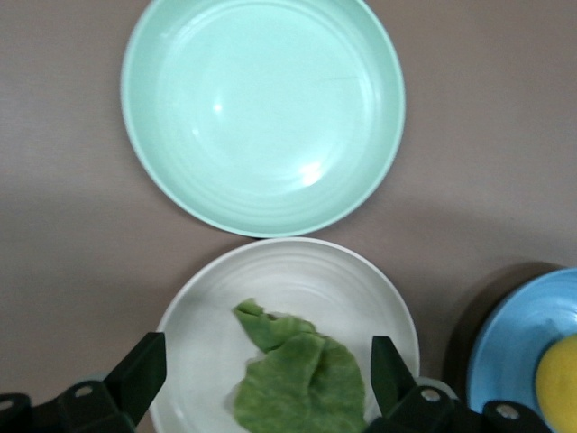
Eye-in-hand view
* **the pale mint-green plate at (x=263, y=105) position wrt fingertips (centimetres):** left: 1, then up: 14, then forward: 11
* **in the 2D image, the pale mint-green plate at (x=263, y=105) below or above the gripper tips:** above
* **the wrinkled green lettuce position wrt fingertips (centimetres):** right: 2, then down: 7, then forward: 8
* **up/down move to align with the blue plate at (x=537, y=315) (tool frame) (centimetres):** down: 3
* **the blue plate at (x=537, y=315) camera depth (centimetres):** 29
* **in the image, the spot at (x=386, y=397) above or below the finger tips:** below
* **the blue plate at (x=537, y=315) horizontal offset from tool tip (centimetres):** right: 22
